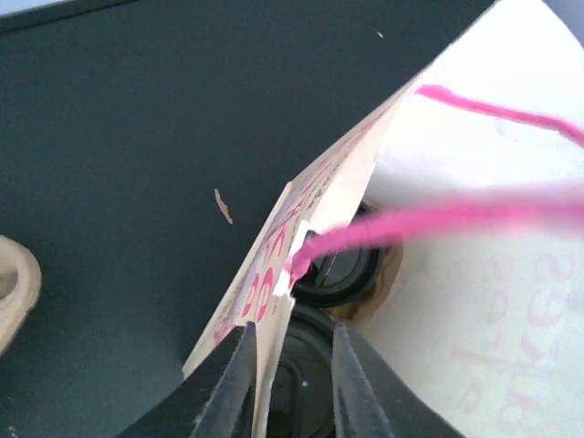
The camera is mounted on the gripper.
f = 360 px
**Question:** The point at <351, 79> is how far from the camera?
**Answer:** 0.445 m

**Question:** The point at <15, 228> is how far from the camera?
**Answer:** 0.327 m

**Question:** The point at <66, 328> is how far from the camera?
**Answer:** 0.315 m

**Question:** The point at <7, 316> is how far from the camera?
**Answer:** 0.261 m

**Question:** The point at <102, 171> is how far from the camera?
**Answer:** 0.356 m

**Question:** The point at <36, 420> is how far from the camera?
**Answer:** 0.294 m

